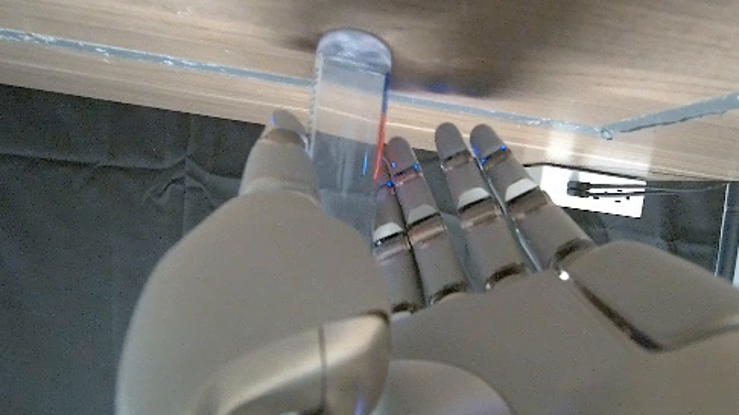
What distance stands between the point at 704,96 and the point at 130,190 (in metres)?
0.60

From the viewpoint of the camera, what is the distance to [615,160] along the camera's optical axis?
0.30 metres

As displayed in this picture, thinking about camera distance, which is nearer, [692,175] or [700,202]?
[692,175]

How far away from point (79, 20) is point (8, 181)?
0.50 m

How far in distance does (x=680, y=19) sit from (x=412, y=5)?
70 mm

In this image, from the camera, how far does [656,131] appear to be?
0.18 m

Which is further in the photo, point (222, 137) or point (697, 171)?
point (222, 137)

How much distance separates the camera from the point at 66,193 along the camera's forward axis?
1.688 feet

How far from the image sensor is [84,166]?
50.9cm

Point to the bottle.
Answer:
(348, 107)

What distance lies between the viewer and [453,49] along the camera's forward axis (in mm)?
122

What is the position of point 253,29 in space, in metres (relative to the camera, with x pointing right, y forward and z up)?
(-0.045, 0.142, 0.065)

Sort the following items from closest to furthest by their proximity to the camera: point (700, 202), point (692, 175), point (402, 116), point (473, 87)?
point (473, 87) → point (402, 116) → point (692, 175) → point (700, 202)

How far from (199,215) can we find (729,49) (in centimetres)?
53.6

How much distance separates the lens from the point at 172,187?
19.69 inches

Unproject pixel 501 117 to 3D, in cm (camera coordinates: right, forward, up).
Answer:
(8.6, 21.2, 5.4)

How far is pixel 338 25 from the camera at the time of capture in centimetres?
11.6

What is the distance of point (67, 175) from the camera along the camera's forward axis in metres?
0.51
